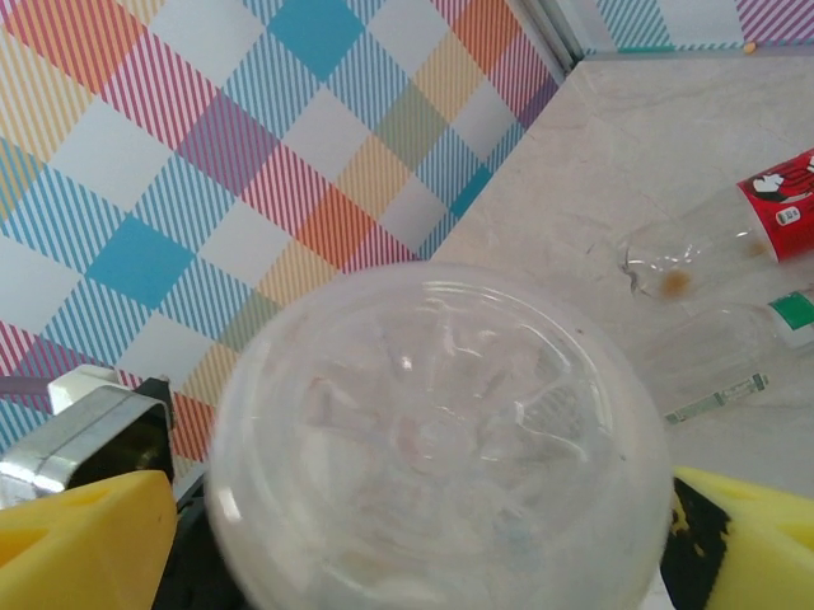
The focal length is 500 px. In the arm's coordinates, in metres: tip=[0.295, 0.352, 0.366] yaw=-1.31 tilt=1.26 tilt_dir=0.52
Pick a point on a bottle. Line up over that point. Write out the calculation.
Bottle: at (756, 223)
Spot straight below the gripper: (428, 503)
Error right in the image ≈ 0.114 m
Error up in the image ≈ 0.255 m
Image right, in the arm's axes = (cos(yaw), sin(yaw)) = (cos(-1.31), sin(-1.31)) = (0.258, -0.966)
Image up, in the arm's axes = (-sin(yaw), cos(yaw)) = (0.966, 0.258)
Move = error right × image right + error up × image up = 0.114 × (0.258, -0.966) + 0.255 × (0.966, 0.258) = (0.276, -0.044) m
New position = tip + move = (0.295, 0.352) + (0.276, -0.044) = (0.571, 0.308) m
Length of the move = √(0.276² + (-0.044)²) = 0.279 m
Already lined up (within 0.02 m)? 0.279 ≥ 0.02, so no
